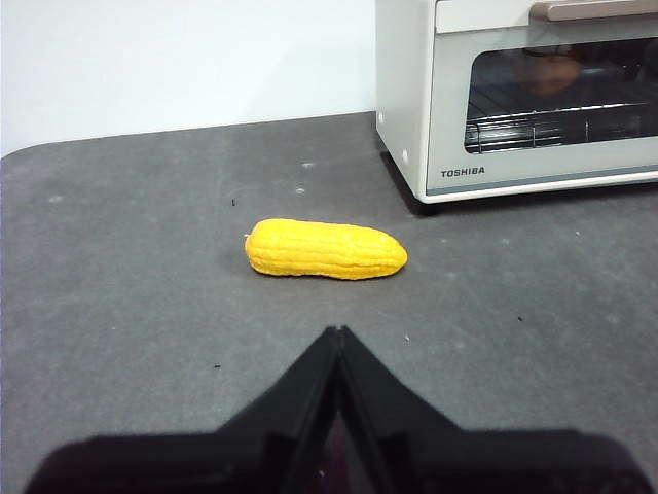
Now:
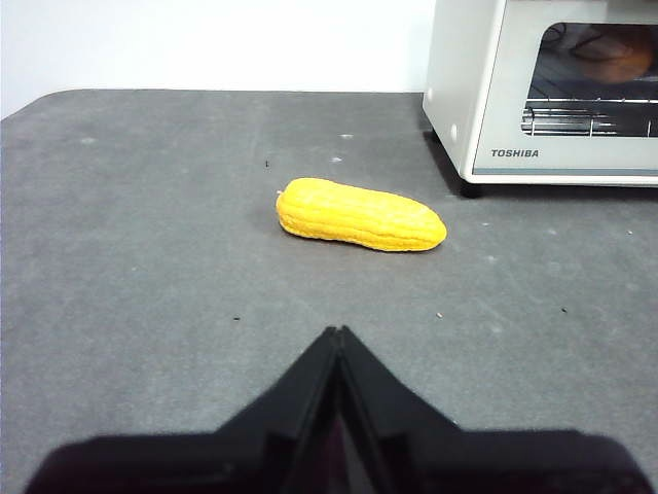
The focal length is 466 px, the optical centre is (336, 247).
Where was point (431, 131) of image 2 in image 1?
[387, 151]
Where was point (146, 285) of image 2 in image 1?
[127, 343]
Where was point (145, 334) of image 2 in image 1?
[131, 394]
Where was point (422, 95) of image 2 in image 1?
[375, 114]
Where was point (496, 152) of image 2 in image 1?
[445, 173]
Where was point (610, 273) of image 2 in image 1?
[560, 276]
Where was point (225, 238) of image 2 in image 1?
[199, 285]
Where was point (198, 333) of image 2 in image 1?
[182, 386]
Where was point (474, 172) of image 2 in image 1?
[427, 193]
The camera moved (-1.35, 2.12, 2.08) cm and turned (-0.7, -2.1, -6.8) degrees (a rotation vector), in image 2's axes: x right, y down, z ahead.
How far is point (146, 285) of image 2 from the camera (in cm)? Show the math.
In image 1: (127, 343)
Lens distortion: small
With the camera's turn undone = (127, 343) rotated by (0.7, 2.1, 6.8) degrees = (138, 312)
Disparity in y = 312 - 285 = 27 px
Pixels from centre = 312 - 247 = 65 px
Depth = (focal length · move down - pixels from centre · move ahead) / disparity = (466 · 2.12 - 65 · 2.08) / 27 = (987.92 - 135.2) / 27 = 852.72 / 27 = 31.6 cm
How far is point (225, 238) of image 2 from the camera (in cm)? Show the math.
In image 1: (199, 285)
Lens distortion: small
With the camera's turn undone = (199, 285) rotated by (0.7, 2.1, 6.8) degrees = (214, 264)
Disparity in y = 264 - 238 = 26 px
Pixels from centre = 264 - 247 = 17 px
Depth = (focal length · move down - pixels from centre · move ahead) / disparity = (466 · 2.12 - 17 · 2.08) / 26 = (987.92 - 35.36) / 26 = 952.56 / 26 = 36.6 cm
